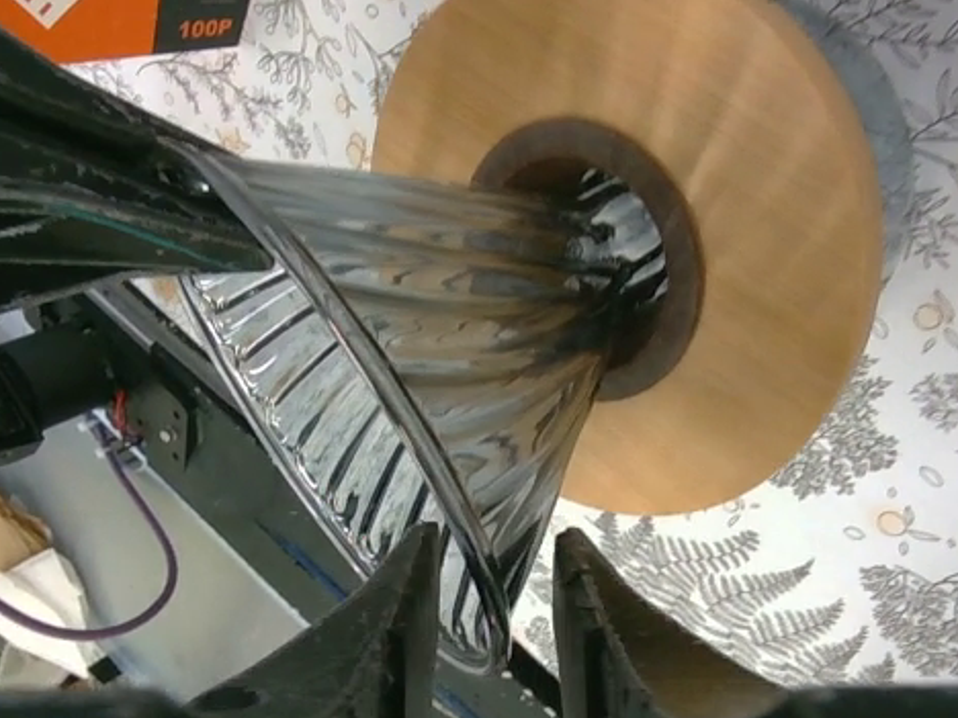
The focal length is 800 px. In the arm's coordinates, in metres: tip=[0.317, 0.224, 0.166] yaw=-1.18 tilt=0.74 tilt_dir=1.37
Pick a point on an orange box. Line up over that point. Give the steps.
Orange box: at (80, 7)
Where the gripper would land: (621, 445)
Offset right in the picture ≈ -0.248 m
Offset up in the picture ≈ 0.091 m
Picture right, in the arm's axes = (cos(yaw), sin(yaw)) = (cos(-1.18), sin(-1.18)) = (0.381, -0.925)
Picture up, in the arm's axes = (-sin(yaw), cos(yaw)) = (0.925, 0.381)
Move = offset right × picture right + offset up × picture up = -0.248 × (0.381, -0.925) + 0.091 × (0.925, 0.381) = (-0.010, 0.264) m
New position = tip + move = (0.317, 0.224) + (-0.010, 0.264) = (0.307, 0.488) m
Distance to move = √((-0.010)² + 0.264²) = 0.264 m
Already lined up (within 0.02 m)? 0.264 ≥ 0.02, so no
